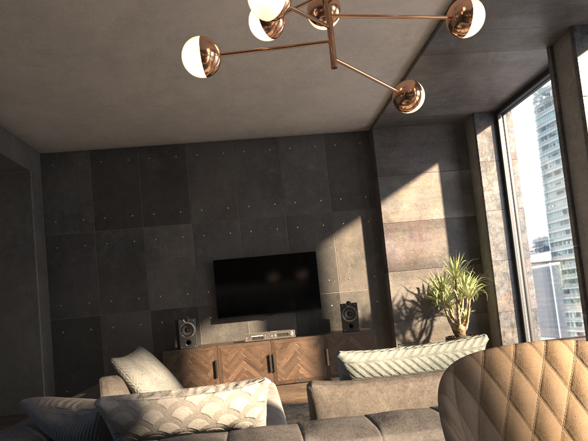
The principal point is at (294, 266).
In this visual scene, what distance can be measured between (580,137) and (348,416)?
3.81 m

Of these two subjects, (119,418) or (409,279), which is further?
(409,279)

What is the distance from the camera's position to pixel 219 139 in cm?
631

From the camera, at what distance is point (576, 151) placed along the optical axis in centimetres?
435

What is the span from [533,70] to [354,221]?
2.54 m

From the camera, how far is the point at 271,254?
6.31 metres

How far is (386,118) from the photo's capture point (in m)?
6.01

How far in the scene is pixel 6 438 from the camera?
5.46 feet

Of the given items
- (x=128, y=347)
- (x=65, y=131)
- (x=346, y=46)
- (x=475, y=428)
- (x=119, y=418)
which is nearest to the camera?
(x=475, y=428)

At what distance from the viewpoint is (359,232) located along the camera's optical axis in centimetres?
642

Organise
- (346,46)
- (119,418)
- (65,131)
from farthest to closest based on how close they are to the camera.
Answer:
(65,131), (346,46), (119,418)

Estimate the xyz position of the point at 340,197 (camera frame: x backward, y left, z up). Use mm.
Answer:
(-6433, -594, 878)

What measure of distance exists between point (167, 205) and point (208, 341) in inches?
68.5

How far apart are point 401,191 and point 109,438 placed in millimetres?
5269

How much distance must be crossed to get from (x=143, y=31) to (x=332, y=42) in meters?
1.98

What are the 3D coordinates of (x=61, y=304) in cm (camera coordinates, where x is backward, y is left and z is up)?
(-607, 278, -45)

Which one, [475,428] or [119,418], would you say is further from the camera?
[119,418]

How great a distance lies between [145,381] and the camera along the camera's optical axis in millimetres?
2556

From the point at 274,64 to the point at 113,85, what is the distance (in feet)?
4.83

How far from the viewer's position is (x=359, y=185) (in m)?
6.47

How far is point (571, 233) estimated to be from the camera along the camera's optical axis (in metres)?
4.93

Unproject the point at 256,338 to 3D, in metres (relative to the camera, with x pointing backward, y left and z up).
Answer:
(-5.74, 0.43, -0.81)

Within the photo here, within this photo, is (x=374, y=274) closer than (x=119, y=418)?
No
